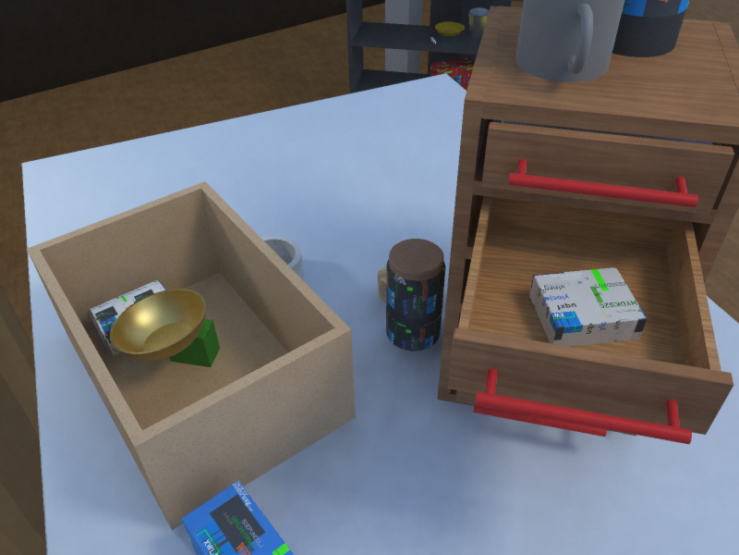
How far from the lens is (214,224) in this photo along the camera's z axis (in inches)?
38.94

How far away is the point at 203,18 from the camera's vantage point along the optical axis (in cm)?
346.1

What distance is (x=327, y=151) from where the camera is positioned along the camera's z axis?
136.3 centimetres

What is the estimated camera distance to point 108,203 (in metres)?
1.238

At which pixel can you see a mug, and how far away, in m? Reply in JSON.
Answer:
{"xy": [561, 37], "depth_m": 0.592}

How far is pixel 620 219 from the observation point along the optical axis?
0.687 m

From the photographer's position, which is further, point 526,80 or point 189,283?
point 189,283

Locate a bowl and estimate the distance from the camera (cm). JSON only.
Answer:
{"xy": [159, 325], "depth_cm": 90.5}

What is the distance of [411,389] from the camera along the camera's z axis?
904 mm

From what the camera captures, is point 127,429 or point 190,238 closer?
point 127,429

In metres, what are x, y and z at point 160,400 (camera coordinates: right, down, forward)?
(-0.284, 0.167, 0.892)

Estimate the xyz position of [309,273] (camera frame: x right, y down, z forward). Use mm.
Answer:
(-98, -7, 1084)

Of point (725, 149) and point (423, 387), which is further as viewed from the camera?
point (423, 387)

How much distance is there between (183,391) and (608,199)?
0.604m

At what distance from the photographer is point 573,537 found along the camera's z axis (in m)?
0.746

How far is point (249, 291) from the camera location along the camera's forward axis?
3.231 feet

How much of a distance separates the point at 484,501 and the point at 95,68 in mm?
3218

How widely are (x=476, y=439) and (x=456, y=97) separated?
0.930 m

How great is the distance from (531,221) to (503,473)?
12.39 inches
